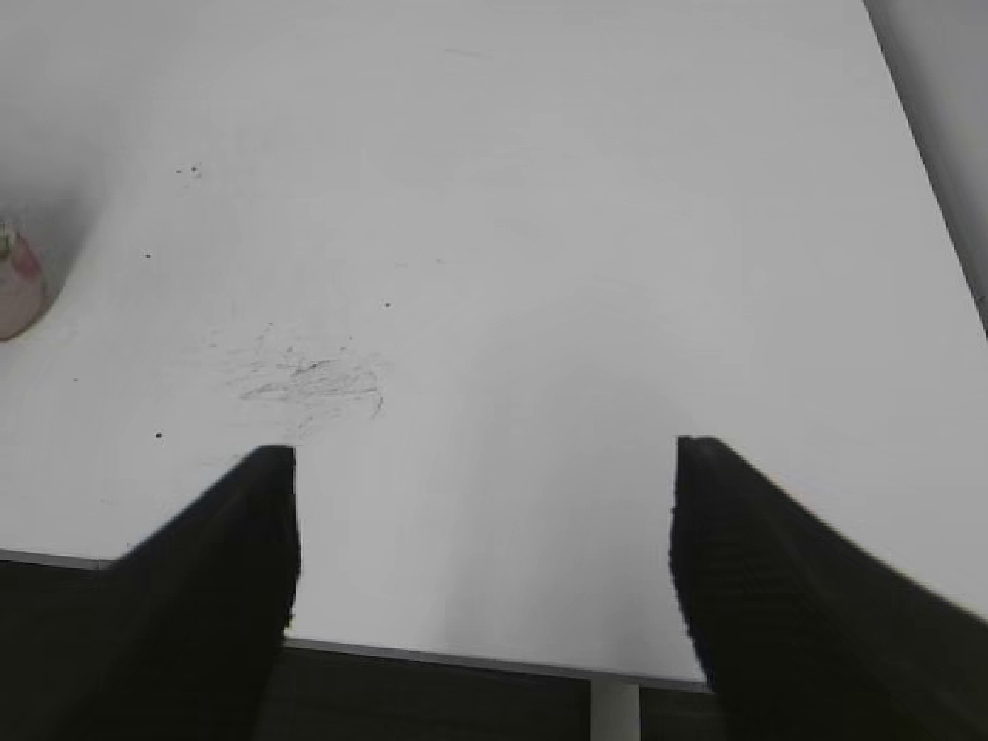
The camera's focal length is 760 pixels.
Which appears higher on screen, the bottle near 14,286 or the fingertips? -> the bottle near 14,286
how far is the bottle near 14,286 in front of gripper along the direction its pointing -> 28.4 cm
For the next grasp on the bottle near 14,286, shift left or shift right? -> left
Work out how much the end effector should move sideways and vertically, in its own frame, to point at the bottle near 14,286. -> left: 24.4 cm; down: 6.6 cm
